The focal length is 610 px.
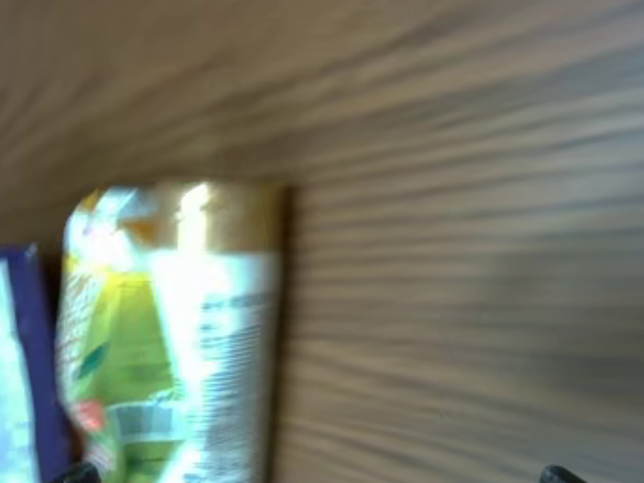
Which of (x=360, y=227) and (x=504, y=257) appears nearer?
(x=504, y=257)

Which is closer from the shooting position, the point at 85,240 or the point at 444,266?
the point at 444,266

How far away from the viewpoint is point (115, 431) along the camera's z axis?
25.9cm

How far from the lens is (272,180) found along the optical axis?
25.1 centimetres

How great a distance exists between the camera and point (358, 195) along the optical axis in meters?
0.23

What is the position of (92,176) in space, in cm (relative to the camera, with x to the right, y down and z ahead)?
(-11.8, -3.3, 31.3)

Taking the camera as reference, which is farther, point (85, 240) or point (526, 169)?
point (85, 240)

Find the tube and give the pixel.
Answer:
[212, 392]

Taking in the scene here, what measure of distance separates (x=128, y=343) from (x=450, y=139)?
0.15 metres

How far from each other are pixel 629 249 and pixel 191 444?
0.529 feet

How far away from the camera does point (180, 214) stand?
21.8cm

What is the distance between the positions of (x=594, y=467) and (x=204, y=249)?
14.8cm

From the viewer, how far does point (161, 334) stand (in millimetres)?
258

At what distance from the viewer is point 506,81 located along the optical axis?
19.9cm

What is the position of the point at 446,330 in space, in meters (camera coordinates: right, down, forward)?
(0.044, 0.032, 0.215)

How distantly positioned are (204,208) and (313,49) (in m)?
0.08

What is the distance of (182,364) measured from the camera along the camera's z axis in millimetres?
219

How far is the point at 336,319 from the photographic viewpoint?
0.24m
